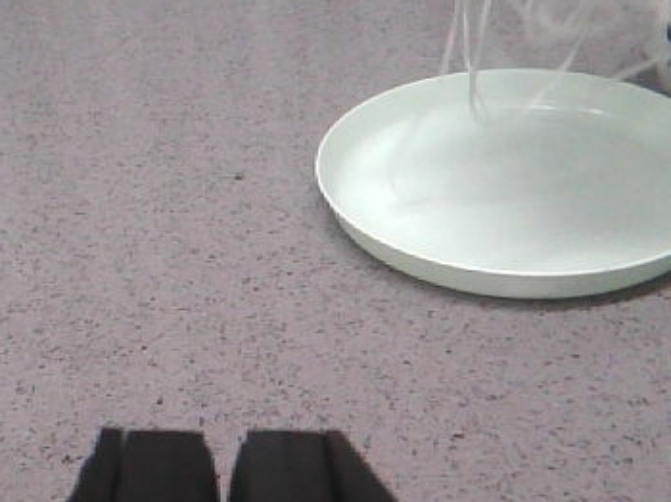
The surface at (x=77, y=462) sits 32.4 centimeters from the camera.
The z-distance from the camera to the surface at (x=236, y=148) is 51.1 centimeters.
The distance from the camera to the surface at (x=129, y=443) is 10.6 centimeters.
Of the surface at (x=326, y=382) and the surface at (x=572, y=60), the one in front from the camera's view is the surface at (x=326, y=382).
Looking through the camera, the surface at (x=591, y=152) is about 47.9 centimeters away.
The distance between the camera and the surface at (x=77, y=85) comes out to 59.1 centimeters.
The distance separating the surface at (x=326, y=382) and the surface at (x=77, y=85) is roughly 32.6 centimeters.
